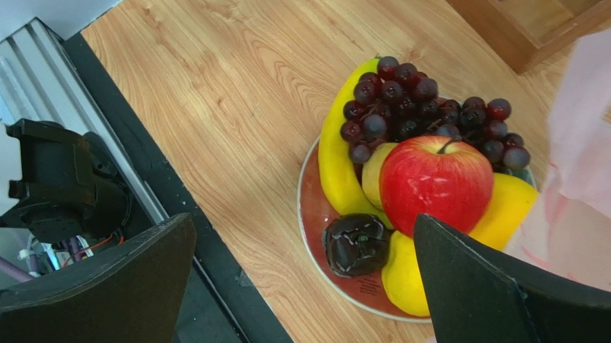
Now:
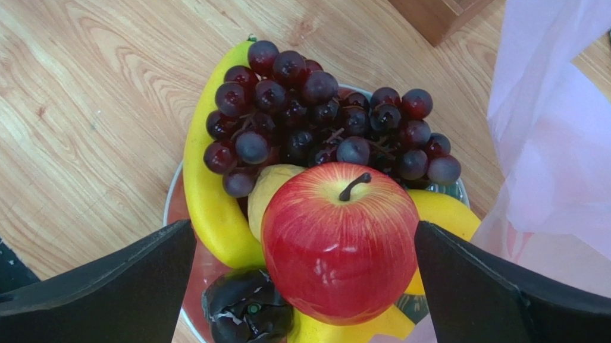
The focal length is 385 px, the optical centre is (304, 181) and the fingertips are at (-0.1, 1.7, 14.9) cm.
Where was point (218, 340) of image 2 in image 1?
[335, 254]
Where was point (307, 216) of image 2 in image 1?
[416, 157]
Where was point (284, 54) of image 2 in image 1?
[403, 66]
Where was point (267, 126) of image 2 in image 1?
[385, 114]
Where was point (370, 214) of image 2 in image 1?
[459, 159]
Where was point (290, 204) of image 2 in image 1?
[404, 151]
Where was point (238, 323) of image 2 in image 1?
[351, 244]
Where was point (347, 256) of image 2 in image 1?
[440, 182]
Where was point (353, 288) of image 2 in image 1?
[443, 203]
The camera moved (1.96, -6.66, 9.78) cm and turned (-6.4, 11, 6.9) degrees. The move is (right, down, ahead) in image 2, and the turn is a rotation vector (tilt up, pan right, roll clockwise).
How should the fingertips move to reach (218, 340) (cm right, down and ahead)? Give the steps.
In image 1: (335, 254)
Lens distortion: small
Without the rotation = (335, 254) rotated by (6.4, -11, -6.9) degrees = (267, 210)
Shift in y = 210 − 340 = -130 px
Pixels from centre = 210 − 181 = 29 px
Depth = (focal length × move down − pixels from centre × move ahead) ÷ shift = (385 × (-6.66) − 29 × 9.78) ÷ (-130) = (-2564.1 − 283.62) ÷ (-130) = -2847.72 ÷ (-130) = 21.9 cm
Right of the camera = (x − centre x) × depth ÷ focal length = (218 − 304) × 21.9 ÷ 385 = -4.9 cm
Down from the camera = (y − centre y) × depth ÷ focal length = (340 − 181) × 21.9 ÷ 385 = 9.0 cm
From the fingertips = (right, down, depth) − fingertips = (-4.9, 9.0, 21.9) − (-0.1, 1.7, 14.9) = (-4.8, 7.3, 7.0) cm
Between the fingers? no
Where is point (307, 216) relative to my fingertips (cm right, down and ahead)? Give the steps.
In image 1: (416, 157)
Lens distortion: small
Without the rotation = (416, 157) rotated by (6.4, -11, -6.9) degrees = (334, 106)
Shift in y = 106 − 216 = -110 px
Pixels from centre = 106 − 181 = -75 px
Depth = (focal length × move down − pixels from centre × move ahead) ÷ shift = (385 × (-6.66) − (-75) × 9.78) ÷ (-110) = (-2564.1 − (-733.5)) ÷ (-110) = -1830.6 ÷ (-110) = 16.6 cm
Right of the camera = (x − centre x) × depth ÷ focal length = (307 − 304) × 16.6 ÷ 385 = 0.1 cm
Down from the camera = (y − centre y) × depth ÷ focal length = (216 − 181) × 16.6 ÷ 385 = 1.5 cm
From the fingertips = (right, down, depth) − fingertips = (0.1, 1.5, 16.6) − (-0.1, 1.7, 14.9) = (0.2, -0.2, 1.7) cm
Between the fingers? maybe
